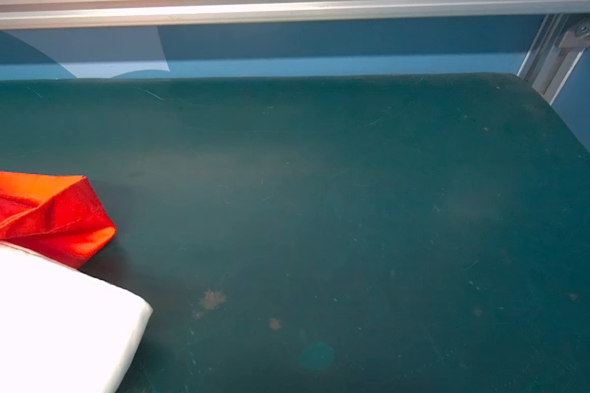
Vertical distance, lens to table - 7.1 inches.
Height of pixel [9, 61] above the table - 0.9 inches.
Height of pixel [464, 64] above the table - 0.7 inches.
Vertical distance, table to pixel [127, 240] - 0.0 inches.
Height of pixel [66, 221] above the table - 1.4 inches.
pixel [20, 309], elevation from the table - 1.4 inches.
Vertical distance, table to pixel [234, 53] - 1.2 inches.
